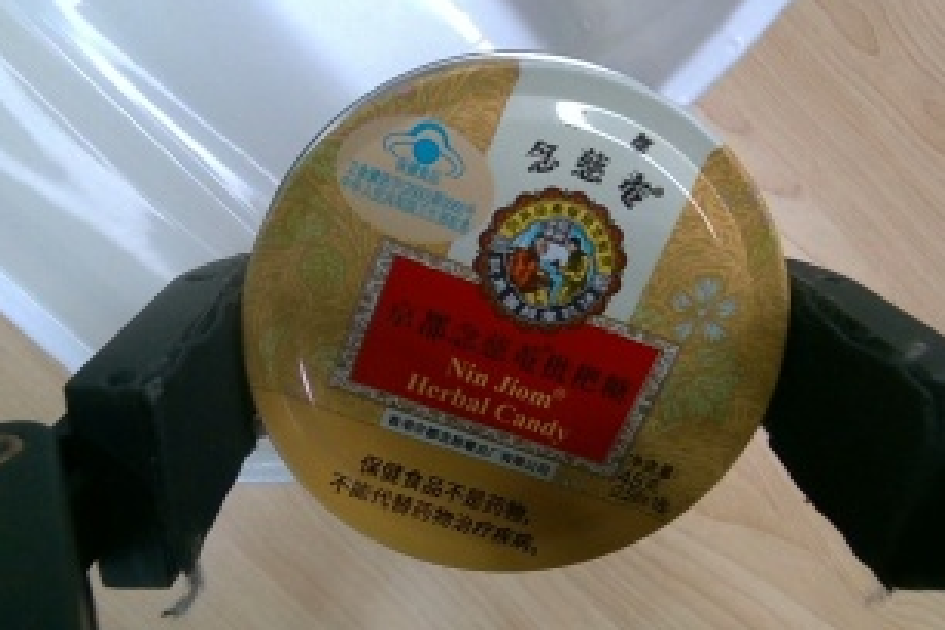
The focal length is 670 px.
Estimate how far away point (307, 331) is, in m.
0.073
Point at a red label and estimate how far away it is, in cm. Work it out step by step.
Position in the image: (548, 387)
Edge pixels: (371, 317), (632, 411)
Size in the image = √((632 − 371)² + (411 − 317)²) = 277 px
Physical size ≈ 3.1 cm
Distance = focal length × physical size / size in the image = 670 × 3.1 / 277 = 7.5 cm
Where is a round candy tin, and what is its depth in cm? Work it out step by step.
Position in the image: (517, 298)
Edge pixels: (245, 313), (785, 313)
Size in the image = 785 − 245 = 540 px
Physical size ≈ 6.0 cm
Distance = focal length × physical size / size in the image = 670 × 6.0 / 540 = 7.4 cm
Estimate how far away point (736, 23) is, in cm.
13.5
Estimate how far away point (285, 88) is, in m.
0.251
